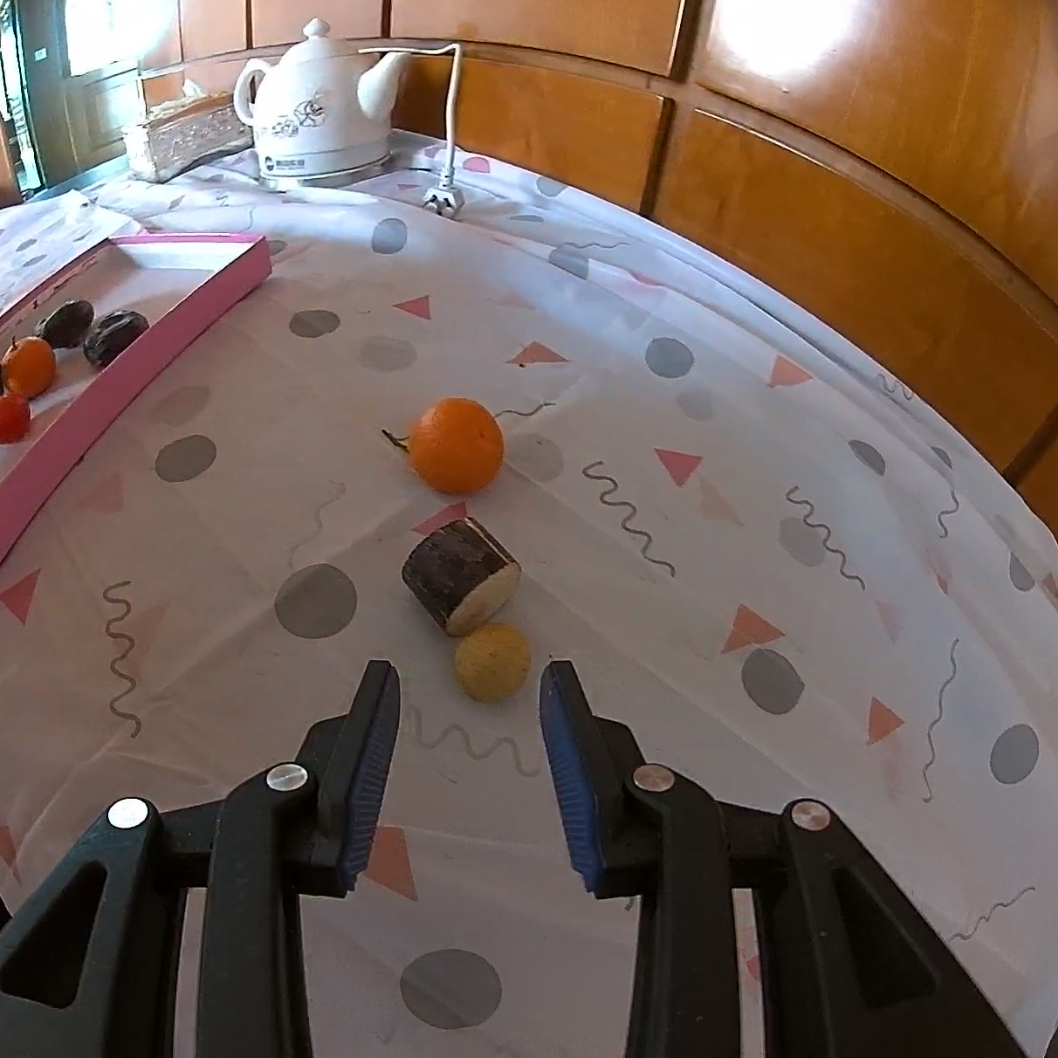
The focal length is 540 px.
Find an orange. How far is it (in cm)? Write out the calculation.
Position in the image: (457, 445)
Edge pixels: (423, 414), (491, 482)
Size in the image = sqrt((491 - 423)^2 + (482 - 414)^2) = 96 px
Actual size ≈ 3.9 cm
Depth = focal length * actual size / size in the image = 540 * 3.9 / 96 = 21.9 cm
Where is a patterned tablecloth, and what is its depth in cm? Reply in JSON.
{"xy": [654, 535], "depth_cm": 23.0}
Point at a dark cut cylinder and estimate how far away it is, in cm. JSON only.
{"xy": [462, 574], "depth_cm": 17.4}
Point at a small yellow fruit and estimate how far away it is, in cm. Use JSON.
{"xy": [492, 662], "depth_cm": 16.9}
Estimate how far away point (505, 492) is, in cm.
23.6
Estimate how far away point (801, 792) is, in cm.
16.2
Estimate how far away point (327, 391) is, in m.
0.26
